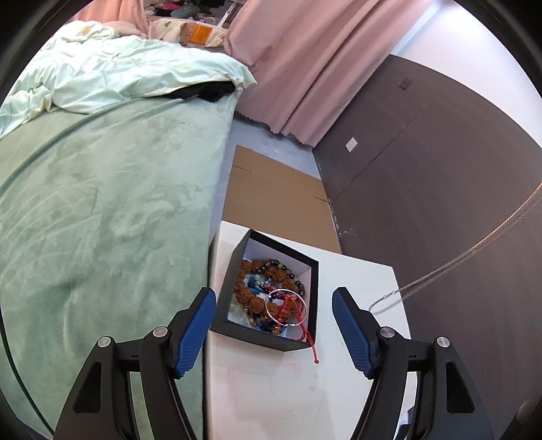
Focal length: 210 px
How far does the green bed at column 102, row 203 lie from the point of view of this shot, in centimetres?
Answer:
approximately 21.2 centimetres
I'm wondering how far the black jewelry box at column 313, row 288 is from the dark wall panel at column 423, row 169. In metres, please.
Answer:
approximately 0.892 metres
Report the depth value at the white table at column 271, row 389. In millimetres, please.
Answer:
approximately 199 millimetres
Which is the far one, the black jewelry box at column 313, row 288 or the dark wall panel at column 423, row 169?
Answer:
the dark wall panel
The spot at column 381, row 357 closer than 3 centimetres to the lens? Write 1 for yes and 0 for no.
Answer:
0
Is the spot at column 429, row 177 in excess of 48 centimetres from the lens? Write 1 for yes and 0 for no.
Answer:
1
